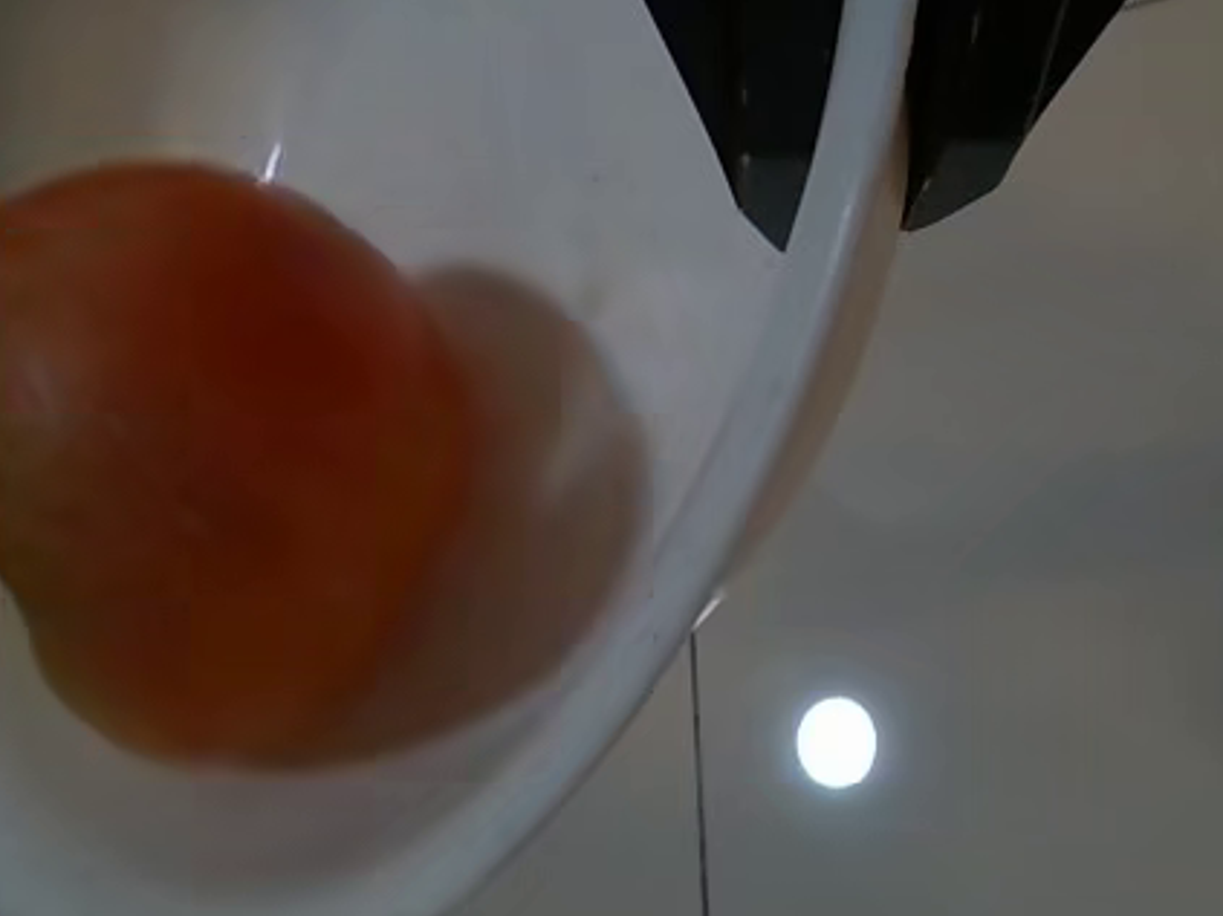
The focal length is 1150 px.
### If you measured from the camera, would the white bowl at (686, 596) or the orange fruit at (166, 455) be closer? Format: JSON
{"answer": "white bowl"}

